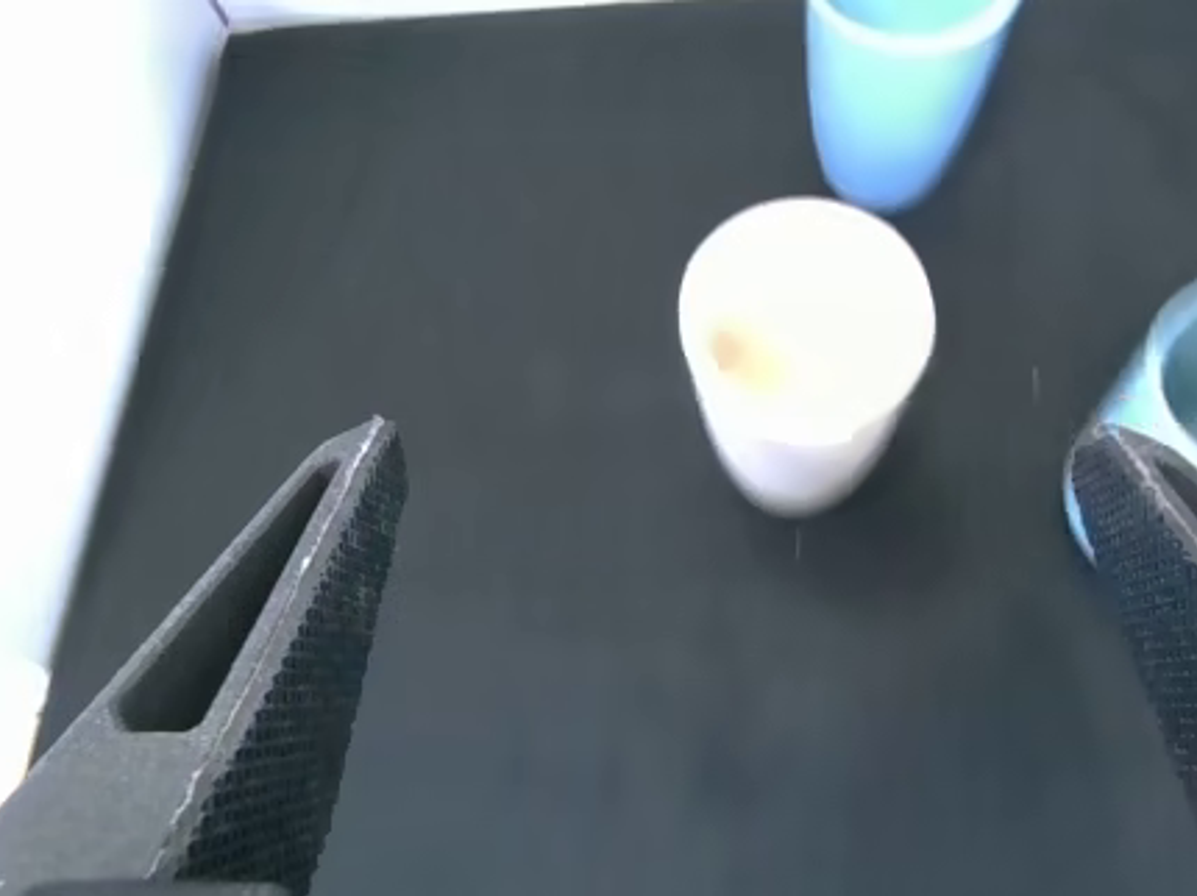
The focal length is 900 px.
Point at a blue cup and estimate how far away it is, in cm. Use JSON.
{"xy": [906, 54], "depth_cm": 32.2}
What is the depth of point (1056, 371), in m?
0.37
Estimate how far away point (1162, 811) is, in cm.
30.2
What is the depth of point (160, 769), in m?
0.07
